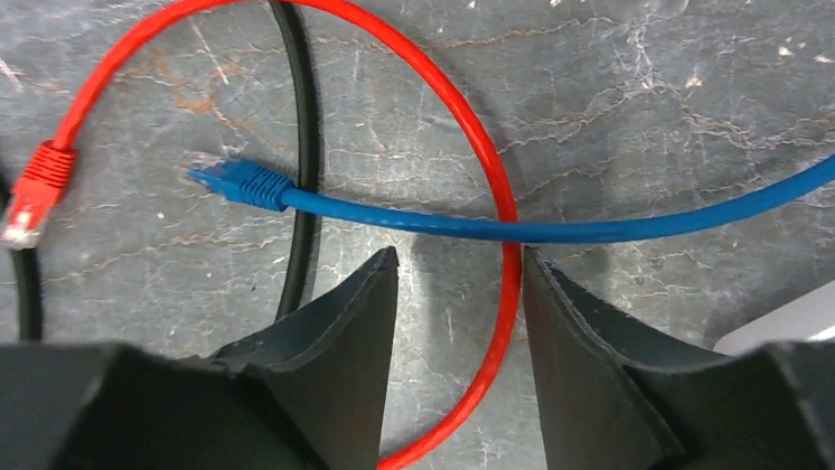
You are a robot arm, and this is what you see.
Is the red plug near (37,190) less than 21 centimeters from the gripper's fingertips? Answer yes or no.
Yes.

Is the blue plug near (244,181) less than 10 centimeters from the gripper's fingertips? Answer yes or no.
Yes.

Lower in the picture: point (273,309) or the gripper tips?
Point (273,309).

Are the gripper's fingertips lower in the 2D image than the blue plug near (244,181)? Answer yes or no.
Yes.

